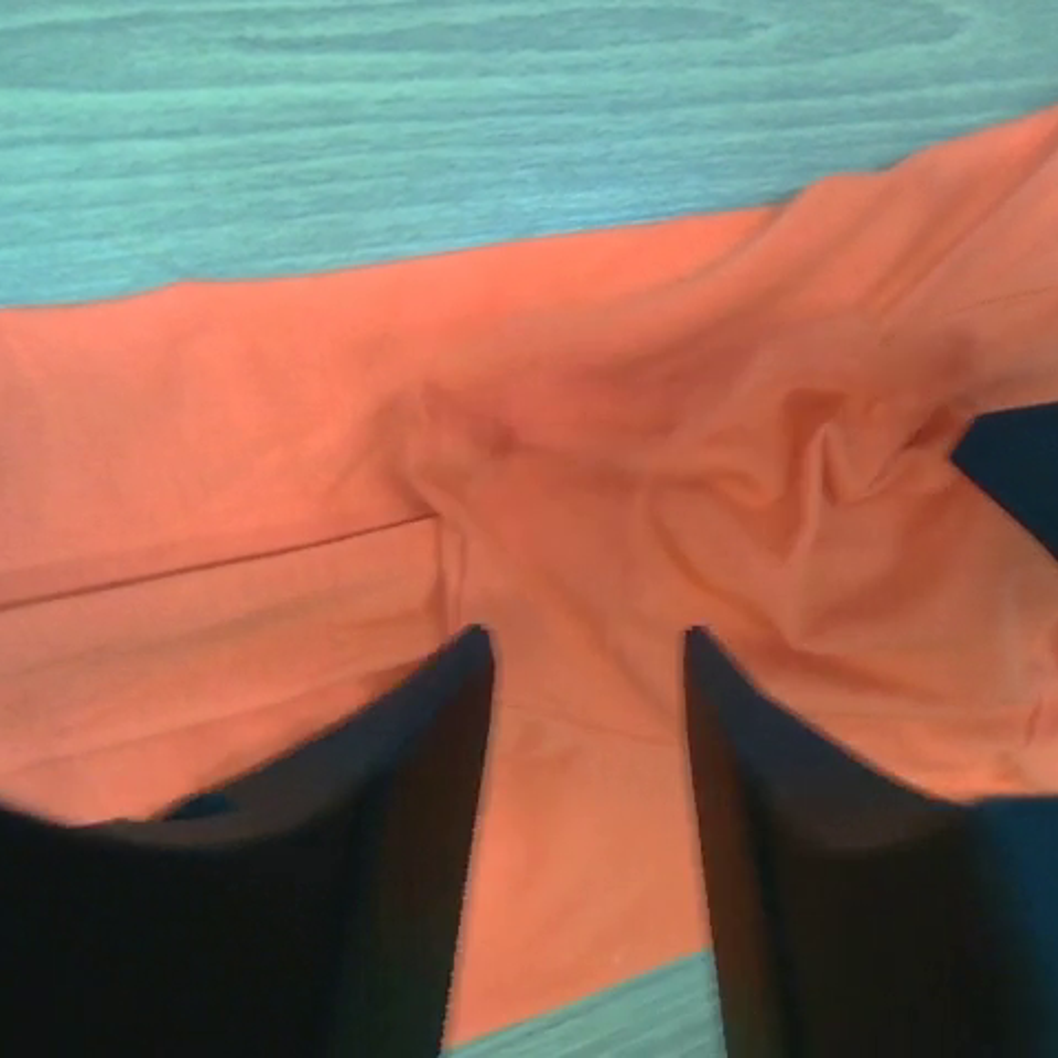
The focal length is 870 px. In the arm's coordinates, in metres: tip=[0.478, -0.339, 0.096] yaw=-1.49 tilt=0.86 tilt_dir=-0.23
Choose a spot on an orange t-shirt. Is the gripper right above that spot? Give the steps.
Orange t-shirt: pixel (208, 505)
Where the gripper would land: (505, 587)
Error right in the picture ≈ -0.068 m
Error up in the picture ≈ 0.021 m
Picture right, in the arm's axes = (cos(yaw), sin(yaw)) = (cos(-1.49), sin(-1.49)) = (0.081, -0.997)
Picture up, in the arm's axes = (-sin(yaw), cos(yaw)) = (0.997, 0.081)
Move = error right × picture right + error up × picture up = -0.068 × (0.081, -0.997) + 0.021 × (0.997, 0.081) = (0.015, 0.069) m
Target = tip + move = (0.478, -0.339) + (0.015, 0.069) = (0.493, -0.270) m
Distance to move = √(0.015² + 0.069²) = 0.071 m
Lined up (within 0.02 m)? 0.071 ≥ 0.02, so no
